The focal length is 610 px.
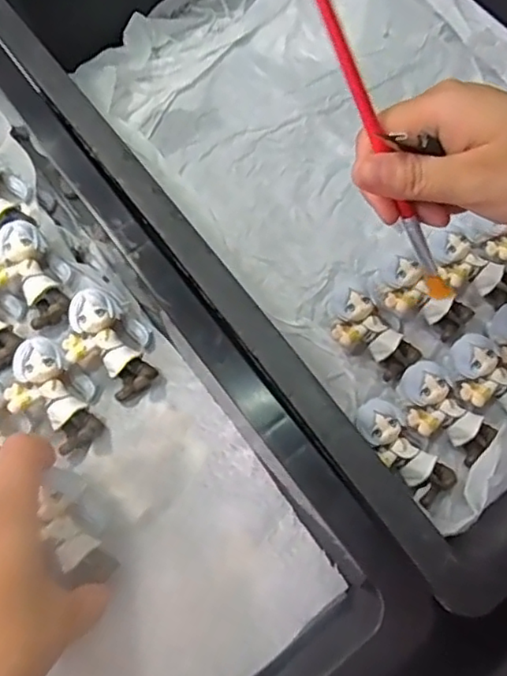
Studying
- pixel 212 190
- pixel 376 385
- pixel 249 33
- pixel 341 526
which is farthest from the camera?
pixel 249 33

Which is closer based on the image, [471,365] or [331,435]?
[331,435]

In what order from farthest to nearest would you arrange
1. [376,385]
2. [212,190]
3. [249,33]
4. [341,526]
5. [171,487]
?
[249,33] → [212,190] → [376,385] → [171,487] → [341,526]

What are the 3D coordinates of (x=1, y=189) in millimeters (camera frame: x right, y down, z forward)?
(-158, -94, 389)

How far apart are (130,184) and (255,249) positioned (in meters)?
0.105

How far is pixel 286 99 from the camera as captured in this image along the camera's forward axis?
16.95 inches

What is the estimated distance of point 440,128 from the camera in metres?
0.243

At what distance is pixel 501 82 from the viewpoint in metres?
0.429

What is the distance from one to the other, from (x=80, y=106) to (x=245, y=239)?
0.127 meters

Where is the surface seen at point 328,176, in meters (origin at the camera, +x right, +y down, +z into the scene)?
(0.052, -0.112, 0.417)

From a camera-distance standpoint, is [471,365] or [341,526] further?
[471,365]

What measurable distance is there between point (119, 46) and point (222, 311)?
0.896 feet

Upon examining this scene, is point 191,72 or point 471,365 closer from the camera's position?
point 471,365

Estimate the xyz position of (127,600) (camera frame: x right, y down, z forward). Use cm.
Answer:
(-6.1, 12.7, 30.6)

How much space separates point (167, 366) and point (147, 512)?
0.259 feet

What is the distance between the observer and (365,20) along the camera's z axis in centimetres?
46.0

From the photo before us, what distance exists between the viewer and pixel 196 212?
407mm

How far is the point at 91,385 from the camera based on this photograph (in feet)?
1.144

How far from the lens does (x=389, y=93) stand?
44.1 centimetres

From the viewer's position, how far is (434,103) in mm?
241

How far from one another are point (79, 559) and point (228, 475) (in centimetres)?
8.2

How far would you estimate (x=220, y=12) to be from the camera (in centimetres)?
46.6

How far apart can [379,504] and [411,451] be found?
7.7 centimetres
